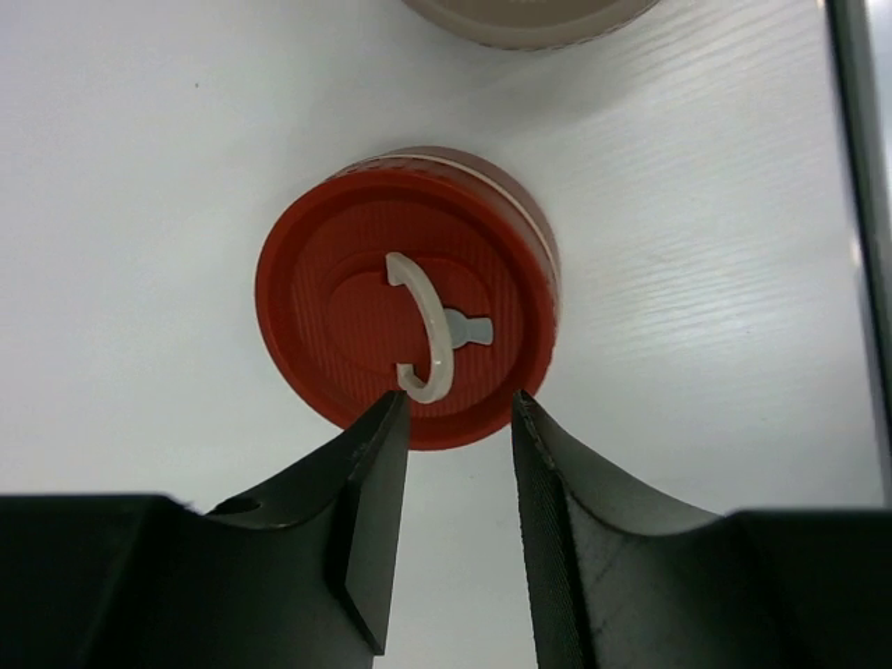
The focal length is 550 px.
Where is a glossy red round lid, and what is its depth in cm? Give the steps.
Pixel: (339, 328)
Edges: (257, 298), (558, 298)
Apparent size = 558 - 257 = 301 px
Actual size: about 11.3 cm
Distance from the camera = focal length * actual size / apparent size = 550 * 11.3 / 301 = 20.6 cm
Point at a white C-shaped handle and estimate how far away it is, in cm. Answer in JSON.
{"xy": [404, 272], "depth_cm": 18.4}
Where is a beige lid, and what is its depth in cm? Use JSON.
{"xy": [509, 24], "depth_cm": 15.2}
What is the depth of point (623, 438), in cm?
27.6
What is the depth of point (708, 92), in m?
0.200
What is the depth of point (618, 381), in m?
0.262
